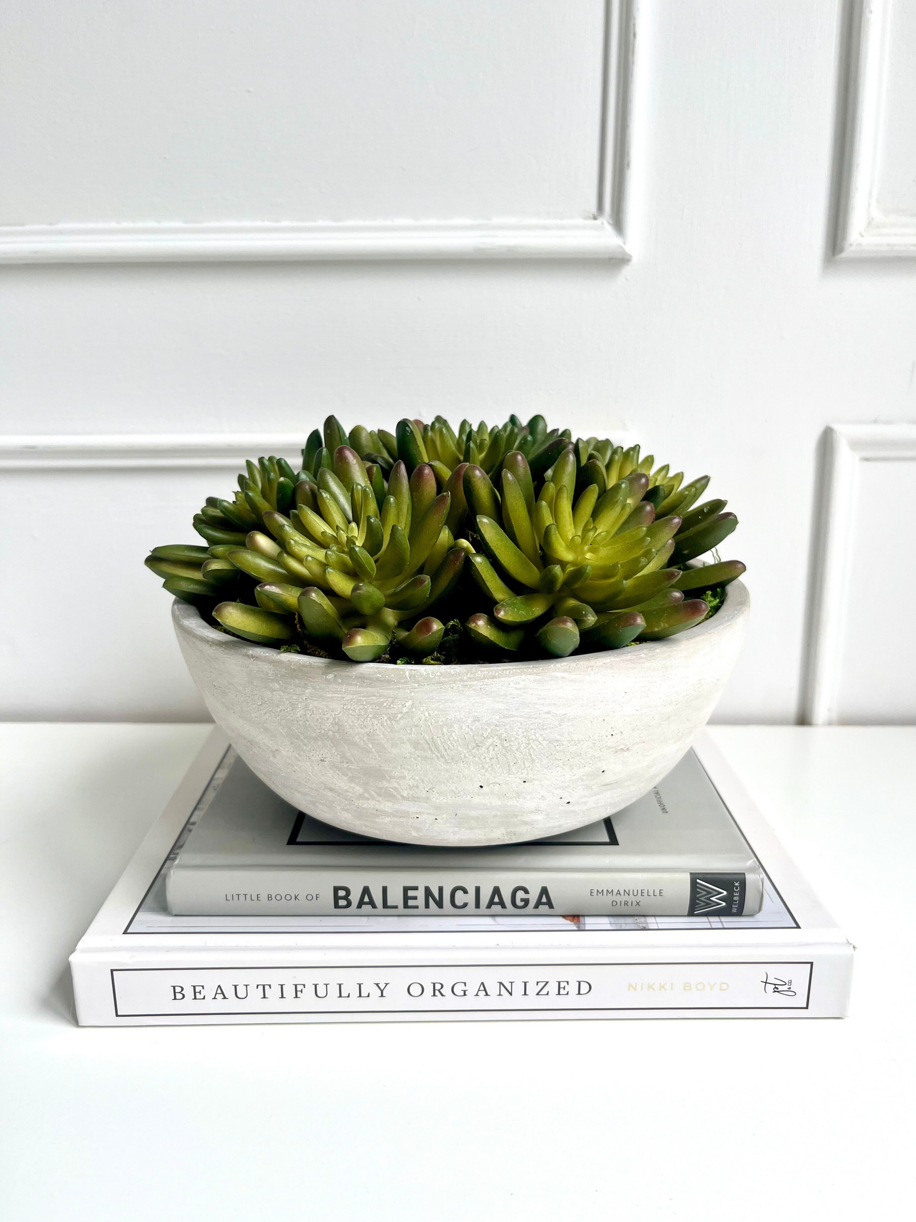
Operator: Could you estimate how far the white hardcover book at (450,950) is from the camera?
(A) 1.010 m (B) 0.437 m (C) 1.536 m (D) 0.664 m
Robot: (B) 0.437 m
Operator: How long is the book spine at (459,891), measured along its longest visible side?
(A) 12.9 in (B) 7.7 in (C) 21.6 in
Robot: (B) 7.7 in
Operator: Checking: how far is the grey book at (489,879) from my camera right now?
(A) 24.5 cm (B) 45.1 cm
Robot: (B) 45.1 cm
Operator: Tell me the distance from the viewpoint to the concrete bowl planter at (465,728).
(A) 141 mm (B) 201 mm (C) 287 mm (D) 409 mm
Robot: (D) 409 mm
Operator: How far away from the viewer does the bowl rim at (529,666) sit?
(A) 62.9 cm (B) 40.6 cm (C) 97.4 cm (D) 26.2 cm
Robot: (B) 40.6 cm
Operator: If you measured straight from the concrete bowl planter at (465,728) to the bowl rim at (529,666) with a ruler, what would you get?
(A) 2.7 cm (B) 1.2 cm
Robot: (A) 2.7 cm
